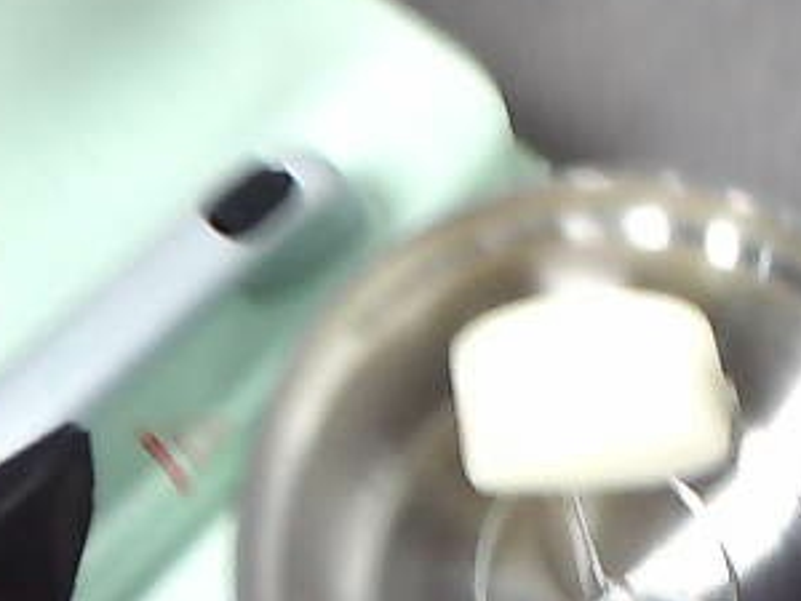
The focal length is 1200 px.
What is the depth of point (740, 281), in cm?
26.7
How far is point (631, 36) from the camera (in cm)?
46.4
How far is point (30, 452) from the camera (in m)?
0.11
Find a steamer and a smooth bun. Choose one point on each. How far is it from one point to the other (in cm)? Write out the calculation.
Steamer: at (647, 551), depth ≈ 28.0 cm
Smooth bun: at (594, 385), depth ≈ 25.8 cm
Difference across the image ≈ 4.5 cm
Depth difference = 28.0 − 25.8 = 2.2 cm
Distance = √(difference across the image² + depth difference²) = √(4.5² + 2.2²) = 5.0 cm
